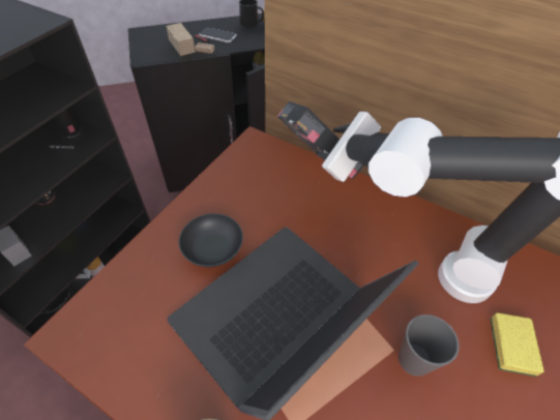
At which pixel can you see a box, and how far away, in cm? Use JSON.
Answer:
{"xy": [312, 130], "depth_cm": 76.7}

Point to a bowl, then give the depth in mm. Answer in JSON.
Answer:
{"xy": [210, 240], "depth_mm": 908}

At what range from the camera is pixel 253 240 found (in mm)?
916

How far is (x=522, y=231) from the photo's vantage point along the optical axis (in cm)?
66.1

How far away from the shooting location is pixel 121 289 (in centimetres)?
82.9

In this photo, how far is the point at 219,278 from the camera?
0.837 meters

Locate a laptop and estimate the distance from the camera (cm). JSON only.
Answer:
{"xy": [275, 321], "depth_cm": 78.0}

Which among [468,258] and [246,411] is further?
[468,258]

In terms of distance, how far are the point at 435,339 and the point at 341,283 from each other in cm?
20.7

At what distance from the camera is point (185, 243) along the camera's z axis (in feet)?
2.898

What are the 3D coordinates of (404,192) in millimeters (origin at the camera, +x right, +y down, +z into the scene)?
(192, -26, 611)

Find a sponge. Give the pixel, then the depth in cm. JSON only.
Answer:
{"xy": [516, 345], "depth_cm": 74.7}

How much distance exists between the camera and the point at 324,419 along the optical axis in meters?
0.683

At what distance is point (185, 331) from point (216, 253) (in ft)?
0.621

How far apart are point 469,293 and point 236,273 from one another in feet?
1.583

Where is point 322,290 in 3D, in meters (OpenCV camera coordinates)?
(0.089, 0.169, 0.825)

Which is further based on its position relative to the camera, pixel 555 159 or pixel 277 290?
pixel 277 290

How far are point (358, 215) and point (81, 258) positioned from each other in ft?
3.993

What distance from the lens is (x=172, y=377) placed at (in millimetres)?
720

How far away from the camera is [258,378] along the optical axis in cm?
71.2

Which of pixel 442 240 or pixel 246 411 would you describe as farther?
pixel 442 240
